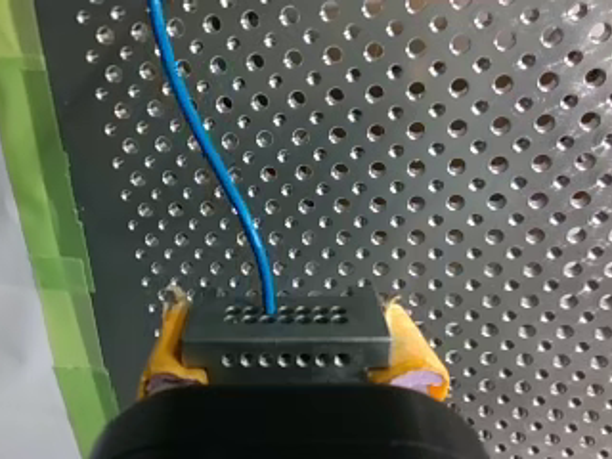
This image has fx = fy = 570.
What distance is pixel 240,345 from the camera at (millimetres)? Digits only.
118
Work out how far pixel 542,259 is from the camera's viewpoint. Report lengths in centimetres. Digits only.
31.7
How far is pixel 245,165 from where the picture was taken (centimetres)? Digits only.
32.2
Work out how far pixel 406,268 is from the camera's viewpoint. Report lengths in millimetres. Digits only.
332
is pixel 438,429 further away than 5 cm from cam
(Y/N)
Y.
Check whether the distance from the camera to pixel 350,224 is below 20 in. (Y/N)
Y.
